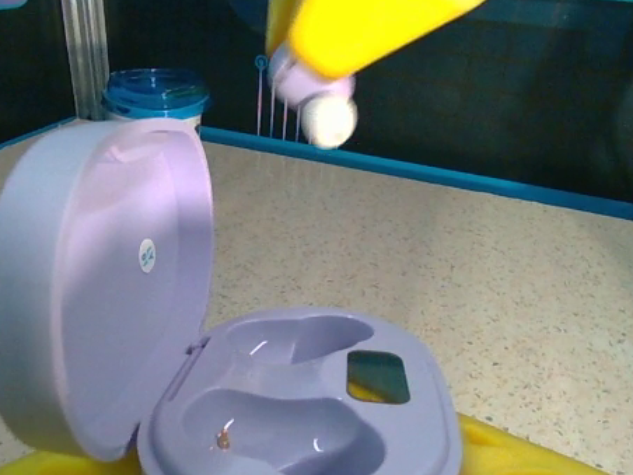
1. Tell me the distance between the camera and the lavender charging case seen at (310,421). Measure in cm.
6.7 centimeters
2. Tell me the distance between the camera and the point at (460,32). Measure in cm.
61.0 centimeters
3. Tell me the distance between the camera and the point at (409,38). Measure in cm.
11.7 centimeters
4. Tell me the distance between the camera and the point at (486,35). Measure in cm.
60.4 centimeters
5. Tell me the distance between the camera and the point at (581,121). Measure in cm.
61.3 centimeters
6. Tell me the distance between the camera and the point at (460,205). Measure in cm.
57.0 centimeters
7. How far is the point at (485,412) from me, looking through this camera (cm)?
31.4 centimeters
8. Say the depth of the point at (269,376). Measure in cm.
7.3 centimeters
